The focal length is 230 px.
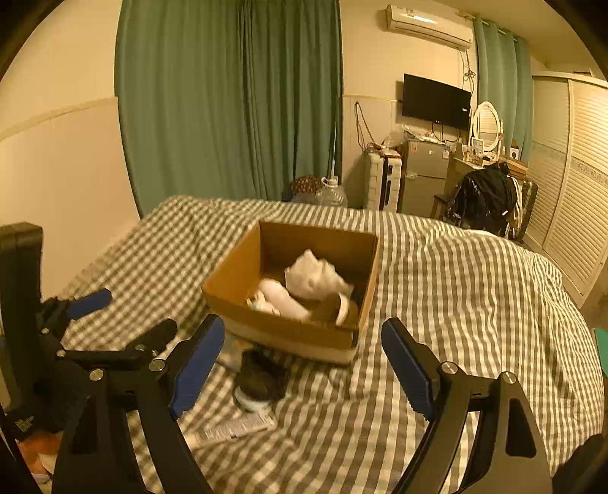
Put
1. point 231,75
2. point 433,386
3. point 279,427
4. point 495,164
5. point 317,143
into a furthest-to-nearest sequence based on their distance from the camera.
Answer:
point 317,143 → point 231,75 → point 495,164 → point 279,427 → point 433,386

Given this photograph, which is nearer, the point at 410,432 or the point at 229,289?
the point at 410,432

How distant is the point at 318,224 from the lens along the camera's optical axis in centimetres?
58.2

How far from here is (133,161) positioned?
762mm

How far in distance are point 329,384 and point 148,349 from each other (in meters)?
0.240

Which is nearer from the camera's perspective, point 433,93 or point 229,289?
point 229,289

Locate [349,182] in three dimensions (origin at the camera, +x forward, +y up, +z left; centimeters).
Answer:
(229.9, 74.2, -46.7)

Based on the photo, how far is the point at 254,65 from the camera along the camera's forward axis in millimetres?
1720

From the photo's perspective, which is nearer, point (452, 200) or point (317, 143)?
point (452, 200)

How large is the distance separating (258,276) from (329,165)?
2.101m

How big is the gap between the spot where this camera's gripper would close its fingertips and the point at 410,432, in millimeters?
181

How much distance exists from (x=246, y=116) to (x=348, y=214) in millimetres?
1969

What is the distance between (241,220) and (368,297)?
357mm

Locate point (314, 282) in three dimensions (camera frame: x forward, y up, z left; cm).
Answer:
(38.6, -4.6, -1.9)

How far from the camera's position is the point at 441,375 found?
6.7cm

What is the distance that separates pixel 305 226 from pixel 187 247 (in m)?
0.262

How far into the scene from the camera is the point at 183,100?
1.019 metres

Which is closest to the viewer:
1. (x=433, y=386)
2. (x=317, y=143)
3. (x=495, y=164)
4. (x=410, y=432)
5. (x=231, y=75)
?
(x=433, y=386)

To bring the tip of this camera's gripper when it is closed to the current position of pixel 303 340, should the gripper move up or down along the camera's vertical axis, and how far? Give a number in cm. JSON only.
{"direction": "down", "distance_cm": 7.1}

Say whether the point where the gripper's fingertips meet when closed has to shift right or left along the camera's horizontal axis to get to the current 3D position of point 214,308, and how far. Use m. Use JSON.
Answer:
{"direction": "left", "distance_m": 0.130}

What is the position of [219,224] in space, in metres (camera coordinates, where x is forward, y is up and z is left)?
(0.512, 0.070, 0.194)

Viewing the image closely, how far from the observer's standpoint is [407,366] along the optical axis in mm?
80

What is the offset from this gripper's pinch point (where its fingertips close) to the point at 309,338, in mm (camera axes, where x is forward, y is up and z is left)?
(142, -65, -6)

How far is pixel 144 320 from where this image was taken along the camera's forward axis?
310 mm

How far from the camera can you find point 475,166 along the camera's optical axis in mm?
1571

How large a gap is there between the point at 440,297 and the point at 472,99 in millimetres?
2486

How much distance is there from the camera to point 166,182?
1054mm
